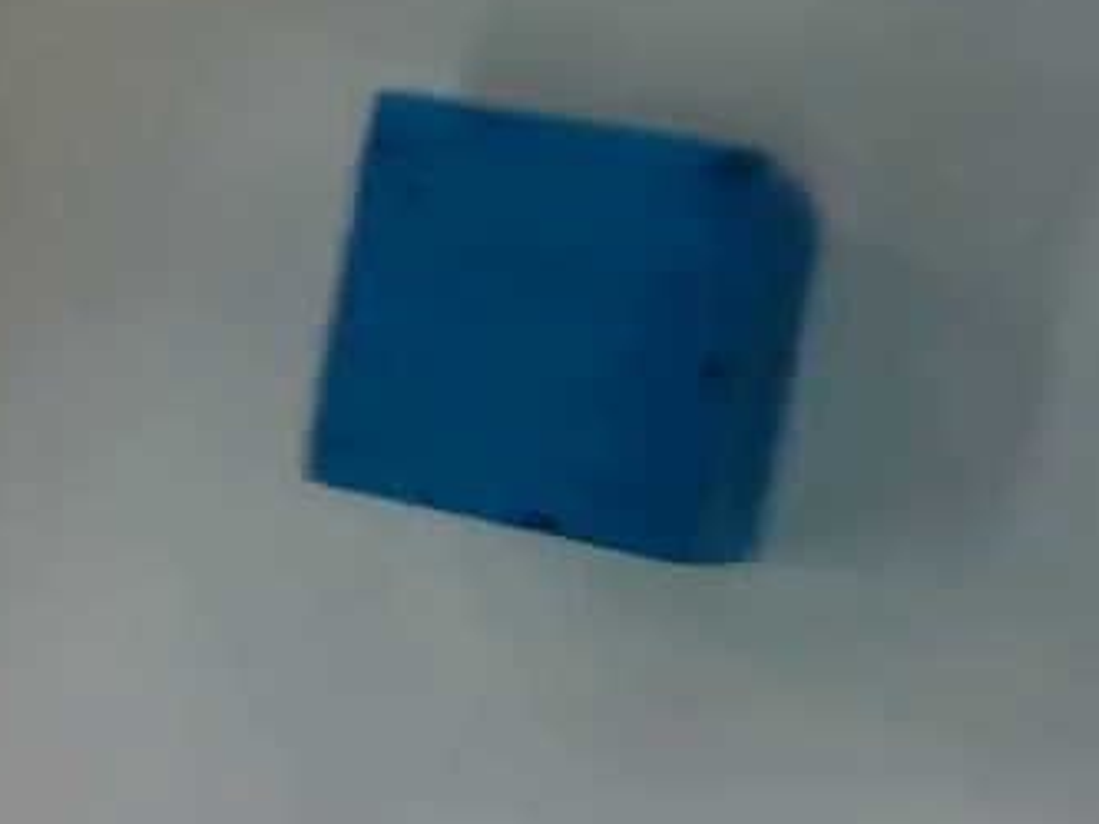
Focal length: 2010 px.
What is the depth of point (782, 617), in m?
0.28
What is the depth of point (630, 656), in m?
0.29
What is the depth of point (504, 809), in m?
0.29
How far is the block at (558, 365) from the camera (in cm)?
24.0
